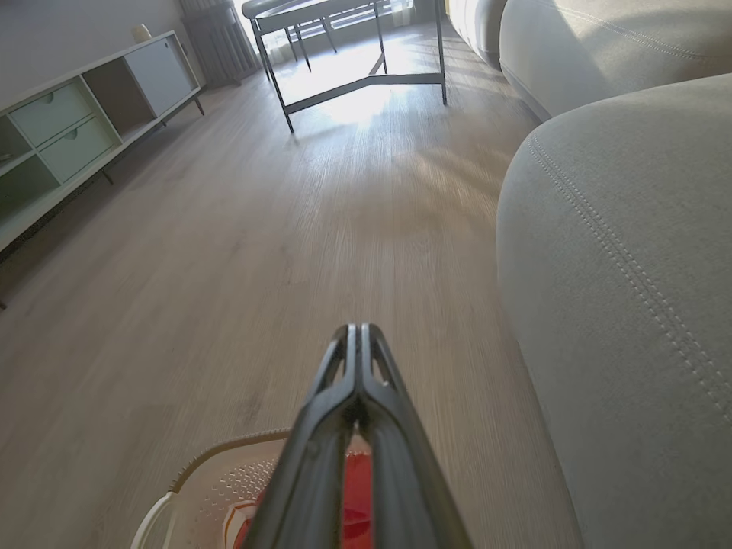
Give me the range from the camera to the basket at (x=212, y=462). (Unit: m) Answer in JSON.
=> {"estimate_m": 0.420}
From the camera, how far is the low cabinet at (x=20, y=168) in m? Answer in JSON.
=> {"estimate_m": 1.404}
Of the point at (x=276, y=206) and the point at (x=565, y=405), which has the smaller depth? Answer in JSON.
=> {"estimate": "point at (x=565, y=405)"}
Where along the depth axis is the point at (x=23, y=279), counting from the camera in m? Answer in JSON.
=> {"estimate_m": 1.337}
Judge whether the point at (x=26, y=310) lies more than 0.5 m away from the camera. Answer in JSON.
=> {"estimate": true}
